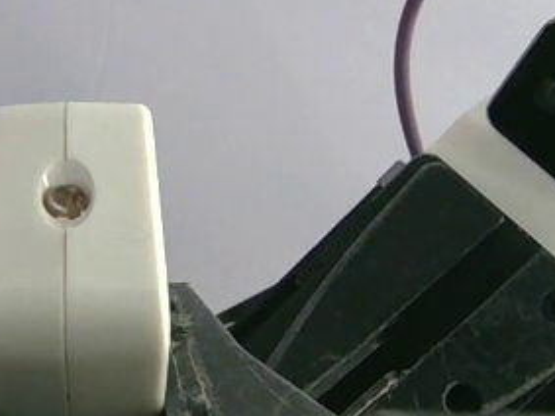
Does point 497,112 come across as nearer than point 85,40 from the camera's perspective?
Yes

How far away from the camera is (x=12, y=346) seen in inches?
3.12

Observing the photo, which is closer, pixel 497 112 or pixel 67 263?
pixel 67 263

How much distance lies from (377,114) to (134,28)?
25.2 cm

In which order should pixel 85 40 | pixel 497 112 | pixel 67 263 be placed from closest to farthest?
pixel 67 263 → pixel 497 112 → pixel 85 40

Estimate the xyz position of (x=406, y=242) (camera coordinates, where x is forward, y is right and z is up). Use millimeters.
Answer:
(216, 30, -8)

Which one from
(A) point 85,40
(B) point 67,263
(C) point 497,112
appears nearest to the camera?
(B) point 67,263

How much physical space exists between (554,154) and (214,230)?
63.5cm

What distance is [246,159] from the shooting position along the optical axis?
2.771 ft

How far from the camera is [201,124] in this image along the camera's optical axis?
0.830 meters

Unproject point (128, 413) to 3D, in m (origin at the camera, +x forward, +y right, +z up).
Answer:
(0.088, -0.016, -0.022)

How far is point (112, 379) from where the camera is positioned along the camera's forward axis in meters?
0.084

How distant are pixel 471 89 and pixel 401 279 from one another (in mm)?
693

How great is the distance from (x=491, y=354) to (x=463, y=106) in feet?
2.285

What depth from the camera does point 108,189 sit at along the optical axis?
3.49 inches

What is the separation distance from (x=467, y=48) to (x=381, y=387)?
2.326 feet

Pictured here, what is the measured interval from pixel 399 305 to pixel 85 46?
0.645 m

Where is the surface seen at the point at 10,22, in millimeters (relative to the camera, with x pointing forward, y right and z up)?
(776, -254, 178)

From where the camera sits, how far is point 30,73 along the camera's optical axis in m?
0.789

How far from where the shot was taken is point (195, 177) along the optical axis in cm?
83.8

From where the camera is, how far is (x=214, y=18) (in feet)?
2.665

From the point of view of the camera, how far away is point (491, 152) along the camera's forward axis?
0.237 meters

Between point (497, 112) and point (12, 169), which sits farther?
point (497, 112)
